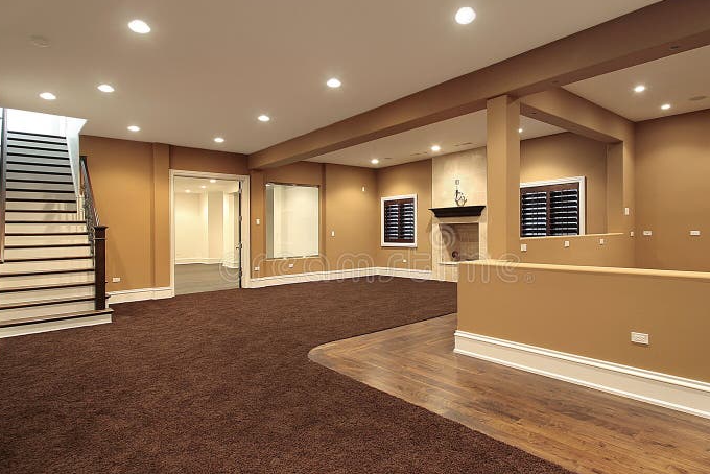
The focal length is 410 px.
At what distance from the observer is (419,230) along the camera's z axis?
980 cm

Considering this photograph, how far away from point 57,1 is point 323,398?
346cm

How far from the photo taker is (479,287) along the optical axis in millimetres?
3719

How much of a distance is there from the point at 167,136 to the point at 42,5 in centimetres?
402

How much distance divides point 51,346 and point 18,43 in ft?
9.60

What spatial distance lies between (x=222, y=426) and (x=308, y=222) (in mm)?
7495

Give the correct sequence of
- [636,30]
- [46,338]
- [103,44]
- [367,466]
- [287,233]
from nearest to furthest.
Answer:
[367,466] → [636,30] → [103,44] → [46,338] → [287,233]

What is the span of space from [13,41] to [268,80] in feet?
7.25

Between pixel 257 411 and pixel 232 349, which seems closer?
pixel 257 411

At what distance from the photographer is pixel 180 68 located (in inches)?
170

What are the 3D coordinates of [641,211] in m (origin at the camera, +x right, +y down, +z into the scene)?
(4.66, -0.41, 6.36)

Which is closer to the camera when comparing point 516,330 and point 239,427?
point 239,427

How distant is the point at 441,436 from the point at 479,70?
11.4 ft

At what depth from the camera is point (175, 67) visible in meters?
4.29

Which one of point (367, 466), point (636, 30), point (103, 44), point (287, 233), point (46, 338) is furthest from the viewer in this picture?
point (287, 233)

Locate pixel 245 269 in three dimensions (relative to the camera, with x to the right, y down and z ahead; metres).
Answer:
(-2.29, 0.71, 8.72)

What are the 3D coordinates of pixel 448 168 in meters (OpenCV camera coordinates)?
(2.10, -1.52, 9.03)

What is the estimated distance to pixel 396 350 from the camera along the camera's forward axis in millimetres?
3965

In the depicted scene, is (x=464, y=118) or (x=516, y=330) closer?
(x=516, y=330)

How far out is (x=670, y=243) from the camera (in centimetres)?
607

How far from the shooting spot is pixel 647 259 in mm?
6305

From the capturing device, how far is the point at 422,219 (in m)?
9.71

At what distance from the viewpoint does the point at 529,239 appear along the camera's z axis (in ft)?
17.6
